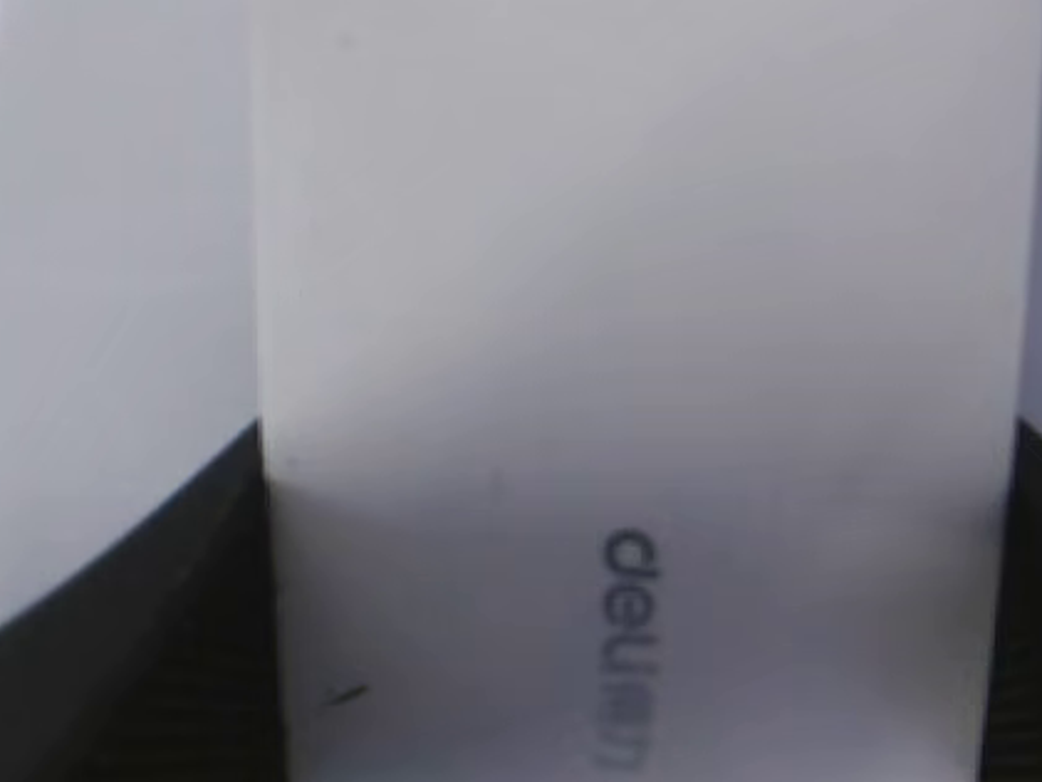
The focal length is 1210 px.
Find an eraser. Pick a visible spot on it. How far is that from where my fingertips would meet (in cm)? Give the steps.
Where the fingertips would meet: pixel (627, 479), depth ≈ 12.1 cm
Eraser: pixel (647, 298), depth ≈ 9.5 cm
Ahead = object depth − fingertip depth = 9.5 − 12.1 = -2.6 cm
Right of the fingertips ≈ 0.2 cm
Down from the fingertips ≈ -2.0 cm
Total distance = √(ahead² + right² + down²) = √((-2.6)² + 0.2² + (-2.0)²) = 3.3 cm
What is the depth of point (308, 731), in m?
0.104
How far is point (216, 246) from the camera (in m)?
0.149
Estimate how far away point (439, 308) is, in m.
0.095
